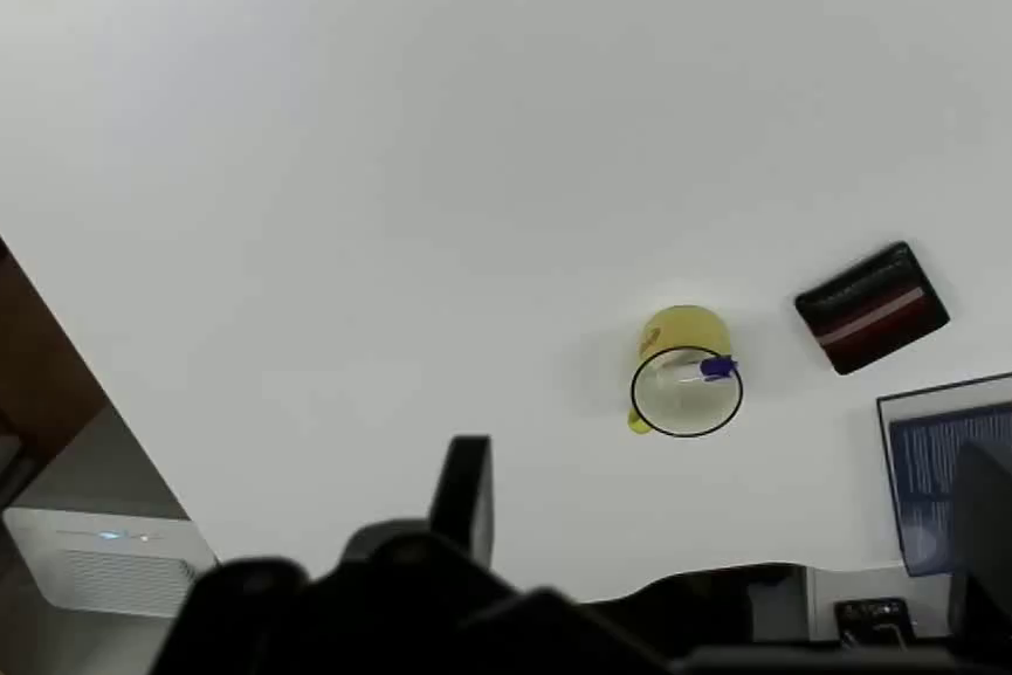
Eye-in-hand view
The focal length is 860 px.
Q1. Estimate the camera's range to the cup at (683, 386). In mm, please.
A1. 757 millimeters.

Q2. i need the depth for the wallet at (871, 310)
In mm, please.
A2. 752 millimeters.

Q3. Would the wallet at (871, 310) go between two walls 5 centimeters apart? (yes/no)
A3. No.

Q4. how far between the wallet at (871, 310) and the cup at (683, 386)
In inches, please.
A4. 6.9 inches.

